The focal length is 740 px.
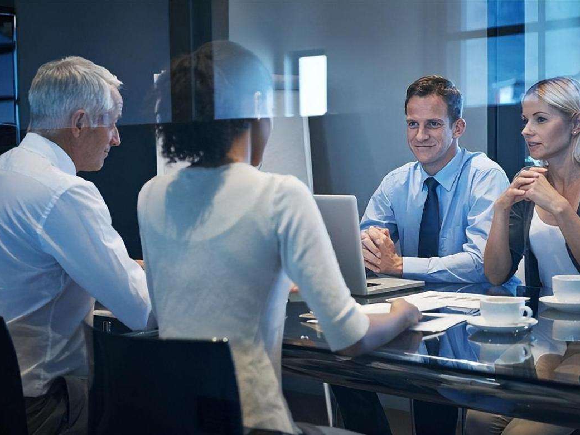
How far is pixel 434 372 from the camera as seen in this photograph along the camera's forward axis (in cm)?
134

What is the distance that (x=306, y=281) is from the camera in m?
1.19

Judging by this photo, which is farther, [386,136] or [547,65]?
[386,136]

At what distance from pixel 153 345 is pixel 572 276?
114 centimetres

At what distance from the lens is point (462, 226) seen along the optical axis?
2467 millimetres

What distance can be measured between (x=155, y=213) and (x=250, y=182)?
0.62ft

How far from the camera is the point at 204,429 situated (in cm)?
120

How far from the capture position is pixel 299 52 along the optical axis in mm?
1898

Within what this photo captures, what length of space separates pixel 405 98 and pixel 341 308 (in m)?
1.74

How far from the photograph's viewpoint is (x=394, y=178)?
2497 mm

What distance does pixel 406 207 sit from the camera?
2481mm

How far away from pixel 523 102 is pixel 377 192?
0.52 m

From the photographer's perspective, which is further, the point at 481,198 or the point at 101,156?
the point at 481,198

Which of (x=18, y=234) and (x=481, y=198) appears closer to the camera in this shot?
(x=18, y=234)

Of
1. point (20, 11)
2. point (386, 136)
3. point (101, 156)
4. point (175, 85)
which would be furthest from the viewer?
point (386, 136)

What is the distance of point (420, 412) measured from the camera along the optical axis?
217 cm

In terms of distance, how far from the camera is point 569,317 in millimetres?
1709

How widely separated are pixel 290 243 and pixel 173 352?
0.25 meters

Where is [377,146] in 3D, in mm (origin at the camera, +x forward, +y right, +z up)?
(2694, 322, 258)

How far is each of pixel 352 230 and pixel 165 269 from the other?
2.38 ft

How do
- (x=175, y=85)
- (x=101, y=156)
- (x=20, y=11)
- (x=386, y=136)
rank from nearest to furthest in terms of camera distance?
(x=175, y=85)
(x=101, y=156)
(x=20, y=11)
(x=386, y=136)

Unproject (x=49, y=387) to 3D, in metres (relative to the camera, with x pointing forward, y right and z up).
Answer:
(1.78, -0.58, -0.41)

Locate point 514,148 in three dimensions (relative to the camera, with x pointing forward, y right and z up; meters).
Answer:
(2.58, 0.79, 0.24)
